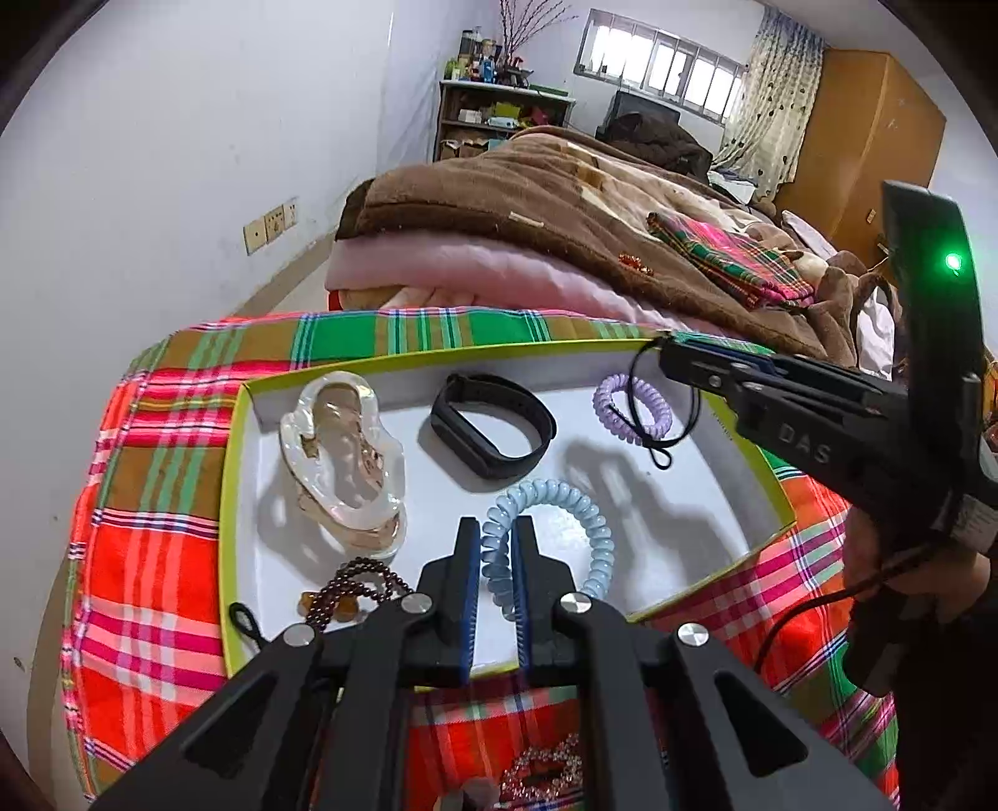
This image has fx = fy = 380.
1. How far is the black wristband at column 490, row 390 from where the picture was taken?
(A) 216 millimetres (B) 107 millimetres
(A)
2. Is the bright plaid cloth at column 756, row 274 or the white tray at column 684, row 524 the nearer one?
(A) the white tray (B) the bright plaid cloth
(A)
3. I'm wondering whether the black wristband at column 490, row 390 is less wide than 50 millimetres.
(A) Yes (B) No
(B)
